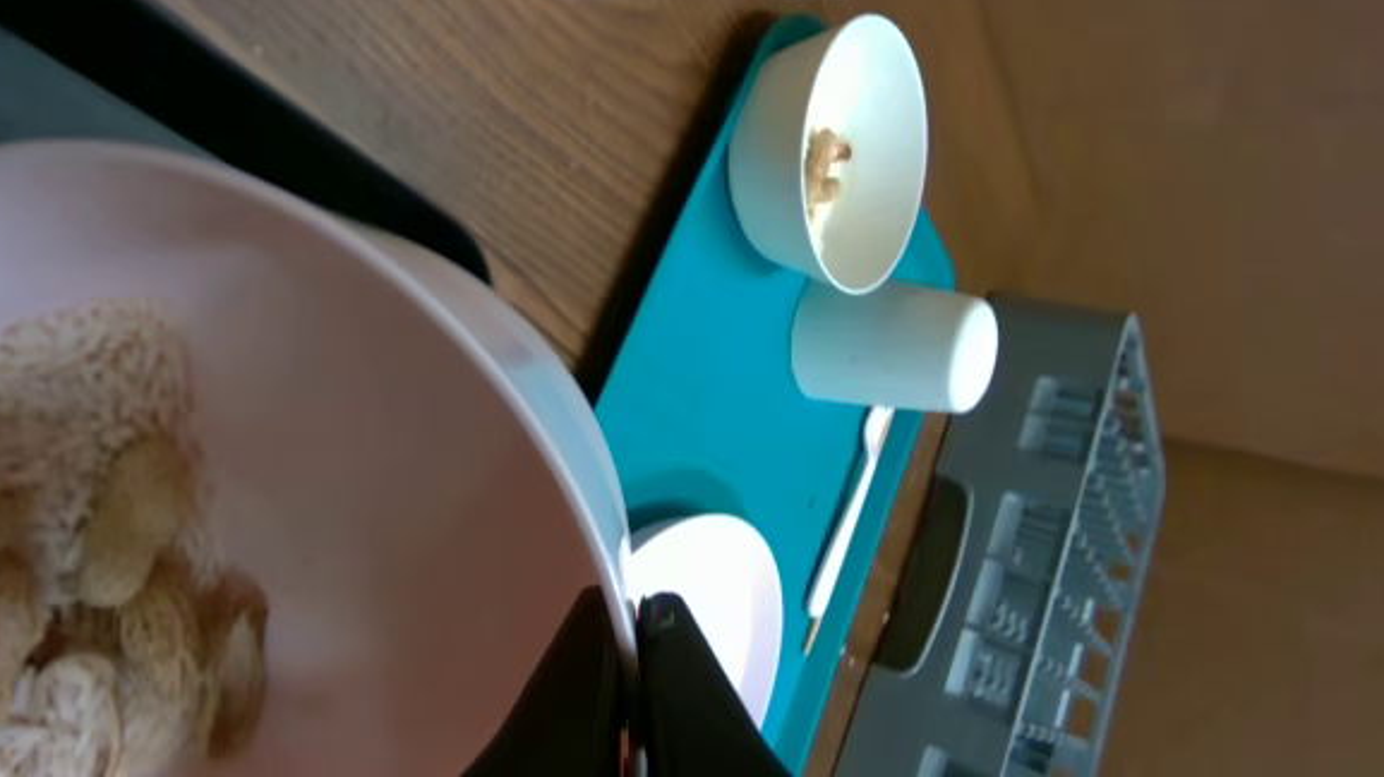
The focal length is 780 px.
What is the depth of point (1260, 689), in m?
0.904
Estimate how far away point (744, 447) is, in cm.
39.5
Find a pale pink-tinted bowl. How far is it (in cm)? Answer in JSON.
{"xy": [423, 523], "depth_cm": 11.8}
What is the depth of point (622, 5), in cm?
28.8
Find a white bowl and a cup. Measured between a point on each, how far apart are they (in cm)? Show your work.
White bowl: at (850, 73), depth ≈ 37.5 cm
Cup: at (898, 344), depth ≈ 38.3 cm
Difference in the image plane ≈ 13.3 cm
Depth difference = 38.3 - 37.5 = 0.8 cm
Straight-line distance = √(difference in the image plane² + depth difference²) = √(13.3² + 0.8²) = 13.3 cm
